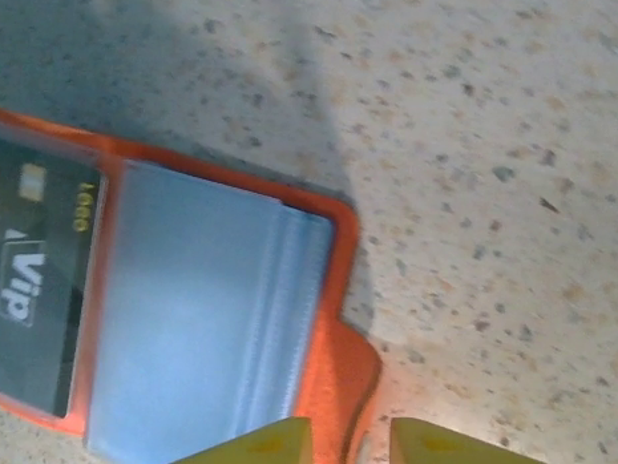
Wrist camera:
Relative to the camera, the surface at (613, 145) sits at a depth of 10.2 centimeters.
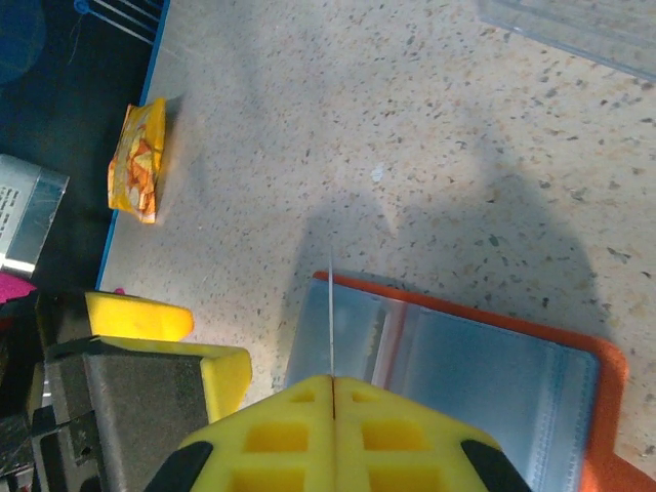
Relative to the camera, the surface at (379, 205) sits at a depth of 19.9 centimeters.
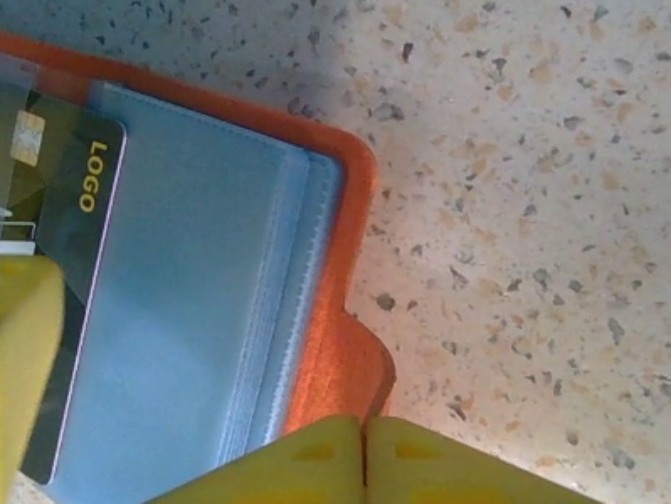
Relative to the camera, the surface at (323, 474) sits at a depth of 7.5 centimeters.
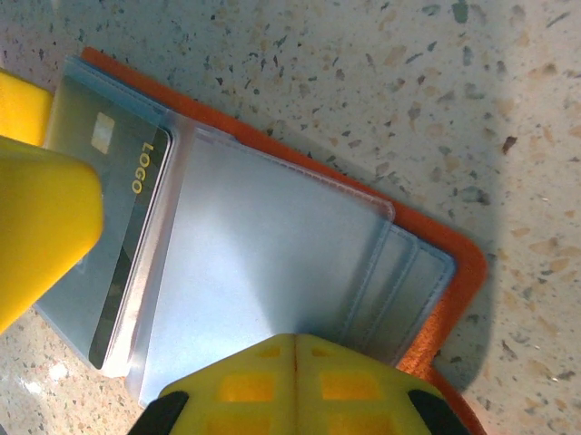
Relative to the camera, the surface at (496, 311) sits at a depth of 7.5 centimeters.
